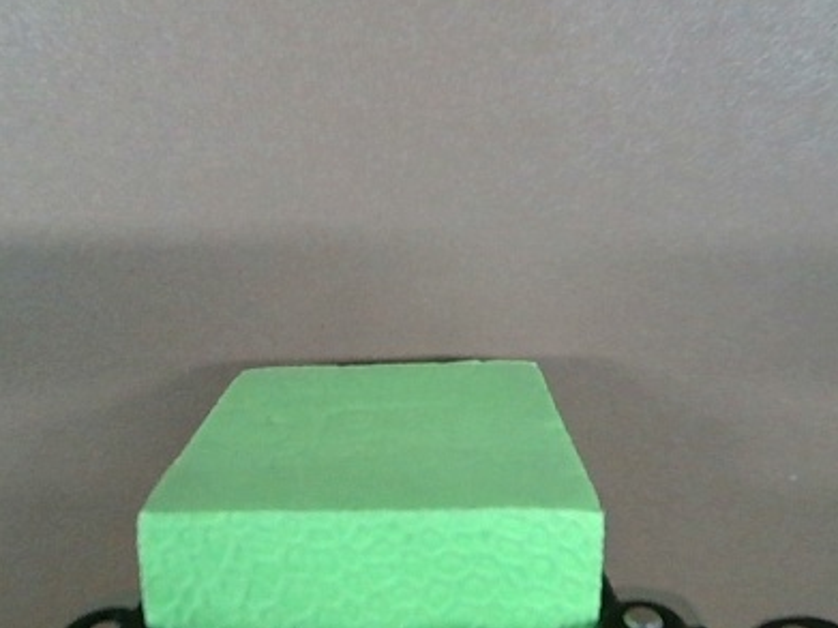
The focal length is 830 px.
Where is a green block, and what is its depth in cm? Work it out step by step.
Position in the image: (371, 539)
Edges: (140, 552), (601, 552)
Apparent size = 601 - 140 = 461 px
Physical size ≈ 6.1 cm
Distance = focal length × physical size / apparent size = 830 × 6.1 / 461 = 11.0 cm
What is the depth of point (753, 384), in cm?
18.8
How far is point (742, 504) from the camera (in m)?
0.190
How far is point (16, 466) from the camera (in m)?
0.191
